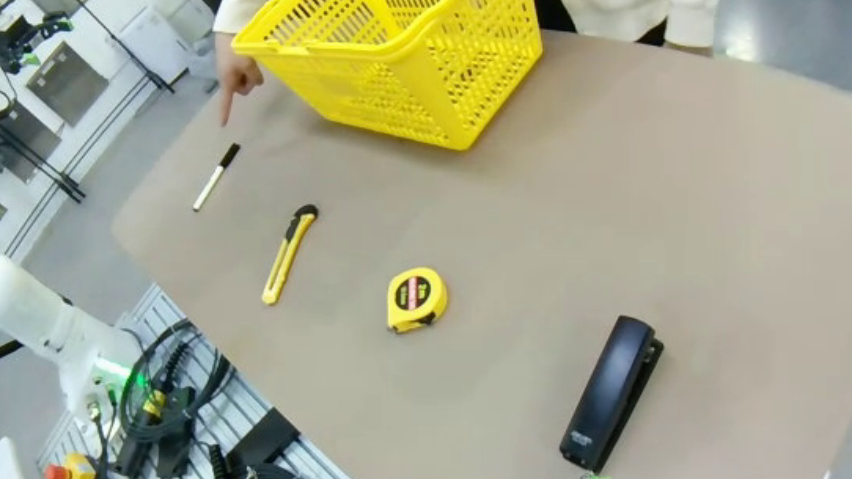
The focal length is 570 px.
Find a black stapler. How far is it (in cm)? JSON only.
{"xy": [610, 390], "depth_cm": 39.0}
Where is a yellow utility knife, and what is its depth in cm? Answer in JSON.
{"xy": [286, 256], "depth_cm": 68.8}
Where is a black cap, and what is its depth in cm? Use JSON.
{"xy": [231, 154], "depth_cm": 89.9}
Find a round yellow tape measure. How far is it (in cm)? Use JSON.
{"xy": [415, 297], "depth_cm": 54.6}
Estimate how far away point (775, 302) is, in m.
0.398
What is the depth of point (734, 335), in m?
0.404
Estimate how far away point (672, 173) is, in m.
0.500
